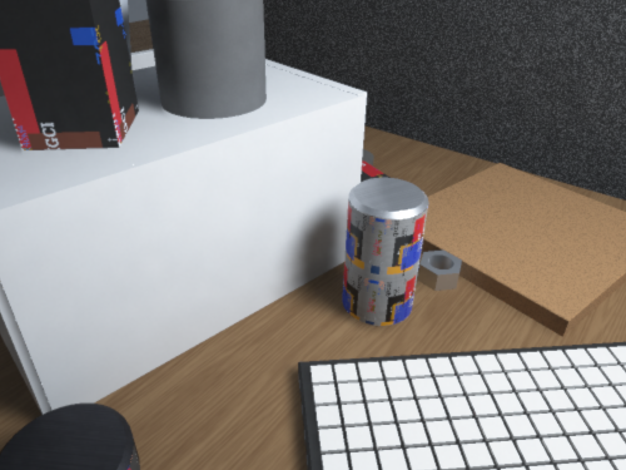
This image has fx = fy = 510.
Q1. Need depth of the spot at (x=549, y=166) from the camera. [centimetres] Number only.
A1. 79.7

Q2. Depth of the spot at (x=607, y=372) from the viewer? [centimetres] Number only.
A2. 40.5

Q3. The box @ (x=58, y=47) is less than 21 cm from camera, true? (Y/N)
A3. N.

Q4. Give me the depth of the can @ (x=66, y=466). [centimetres] Number only.
A4. 31.1

Q5. which is deeper the spot at (x=396, y=448) or the spot at (x=247, y=189)
A5. spot at (x=247, y=189)

Q6. Identify the one closer to the camera: the keyboard @ (x=501, y=434) or the spot at (x=421, y=275).
A6. keyboard @ (x=501, y=434)

Q7. Give me the depth of the spot at (x=352, y=133). [centimetres] Number only.
A7. 46.5

